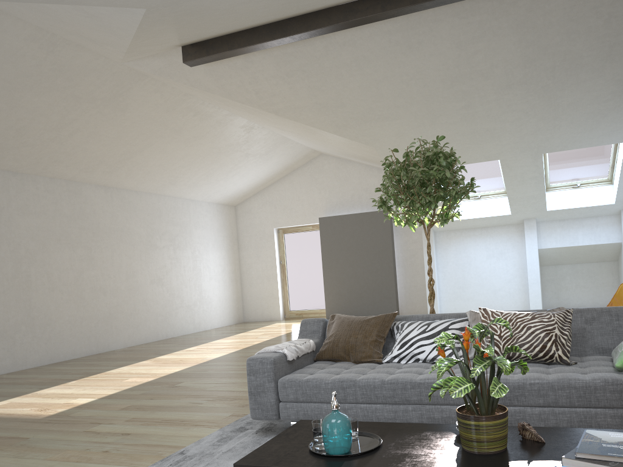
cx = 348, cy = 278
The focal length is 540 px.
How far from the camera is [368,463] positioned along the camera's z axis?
6.48 ft

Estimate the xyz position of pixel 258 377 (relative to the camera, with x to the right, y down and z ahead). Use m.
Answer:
(-0.56, 0.62, 3.35)

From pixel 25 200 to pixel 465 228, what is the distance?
7.23 metres

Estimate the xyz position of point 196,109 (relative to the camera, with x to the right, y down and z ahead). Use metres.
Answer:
(-2.28, -2.52, 8.07)

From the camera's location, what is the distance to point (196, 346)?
28.4ft

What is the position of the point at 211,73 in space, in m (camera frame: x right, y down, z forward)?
(-1.65, -2.45, 6.47)

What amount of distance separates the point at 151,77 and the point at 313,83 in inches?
84.1

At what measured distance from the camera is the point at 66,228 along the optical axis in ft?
27.3

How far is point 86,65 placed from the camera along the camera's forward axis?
6174 millimetres

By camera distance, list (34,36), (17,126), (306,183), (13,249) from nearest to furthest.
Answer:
(34,36) < (17,126) < (13,249) < (306,183)

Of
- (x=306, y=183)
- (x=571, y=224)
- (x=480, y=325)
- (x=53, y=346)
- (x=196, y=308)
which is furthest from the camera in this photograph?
(x=306, y=183)

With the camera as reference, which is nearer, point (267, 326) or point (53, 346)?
point (53, 346)

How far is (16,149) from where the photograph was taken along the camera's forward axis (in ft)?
23.3

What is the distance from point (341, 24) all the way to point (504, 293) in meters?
6.13

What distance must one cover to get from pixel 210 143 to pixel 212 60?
11.2 feet

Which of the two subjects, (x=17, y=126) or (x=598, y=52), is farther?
(x=17, y=126)

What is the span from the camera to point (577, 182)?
9.05 metres

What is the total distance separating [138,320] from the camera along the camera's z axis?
31.6 ft

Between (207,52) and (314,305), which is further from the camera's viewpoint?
(314,305)

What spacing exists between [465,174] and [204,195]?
5.53m

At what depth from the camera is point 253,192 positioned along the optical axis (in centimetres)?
1250

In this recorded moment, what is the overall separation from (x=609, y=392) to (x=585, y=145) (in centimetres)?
565

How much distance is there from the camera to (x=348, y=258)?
11.6 m
